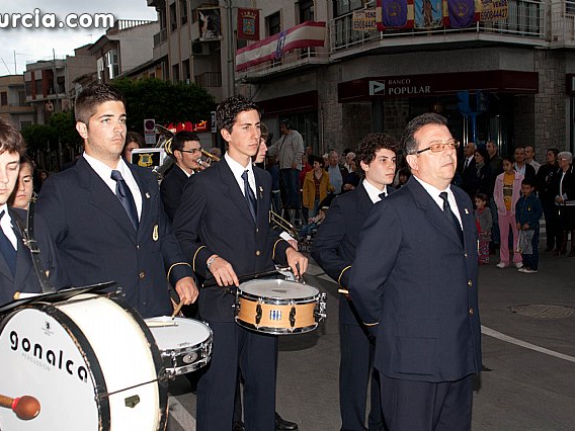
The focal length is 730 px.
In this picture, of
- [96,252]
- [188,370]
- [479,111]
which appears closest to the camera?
[188,370]

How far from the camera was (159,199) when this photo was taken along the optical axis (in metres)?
4.30

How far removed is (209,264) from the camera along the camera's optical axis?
180 inches

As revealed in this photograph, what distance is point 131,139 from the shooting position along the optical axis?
10633 mm

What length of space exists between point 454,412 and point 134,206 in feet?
6.79

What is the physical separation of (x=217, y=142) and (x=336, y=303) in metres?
28.2

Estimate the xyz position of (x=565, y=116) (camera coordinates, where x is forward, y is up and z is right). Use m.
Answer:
(24.31, 3.31, 9.31)

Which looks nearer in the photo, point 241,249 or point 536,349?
point 241,249

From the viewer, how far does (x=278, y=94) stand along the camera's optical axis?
29.7m

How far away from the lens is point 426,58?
23234 millimetres

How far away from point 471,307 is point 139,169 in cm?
205

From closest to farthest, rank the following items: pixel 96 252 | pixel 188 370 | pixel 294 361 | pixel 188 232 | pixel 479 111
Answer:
pixel 188 370 < pixel 96 252 < pixel 188 232 < pixel 294 361 < pixel 479 111

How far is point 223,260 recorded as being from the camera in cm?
454

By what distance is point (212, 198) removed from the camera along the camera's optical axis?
482cm

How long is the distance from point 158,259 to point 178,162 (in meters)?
3.66

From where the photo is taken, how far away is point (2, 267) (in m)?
3.16

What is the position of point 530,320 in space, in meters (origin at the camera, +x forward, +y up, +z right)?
(8.99, -1.30, 3.02)

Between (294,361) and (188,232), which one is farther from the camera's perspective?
(294,361)

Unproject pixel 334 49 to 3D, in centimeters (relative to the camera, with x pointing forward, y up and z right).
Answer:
(2517, 578, 163)

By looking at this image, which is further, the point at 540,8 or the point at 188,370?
the point at 540,8

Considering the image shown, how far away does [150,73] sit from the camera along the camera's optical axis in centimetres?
5094

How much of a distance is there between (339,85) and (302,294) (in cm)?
2107

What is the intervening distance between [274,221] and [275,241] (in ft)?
3.65
